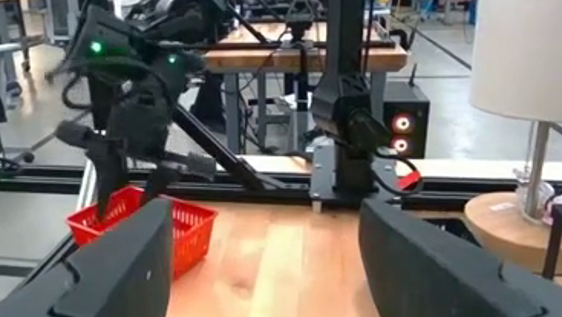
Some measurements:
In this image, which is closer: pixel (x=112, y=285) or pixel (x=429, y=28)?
pixel (x=112, y=285)
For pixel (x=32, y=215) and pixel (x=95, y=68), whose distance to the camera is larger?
pixel (x=32, y=215)
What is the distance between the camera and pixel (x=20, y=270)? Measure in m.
1.969
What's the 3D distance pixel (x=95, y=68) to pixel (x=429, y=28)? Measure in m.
5.528
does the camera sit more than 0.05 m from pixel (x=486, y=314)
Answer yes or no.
Yes
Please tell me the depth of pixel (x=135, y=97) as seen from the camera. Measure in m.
0.517
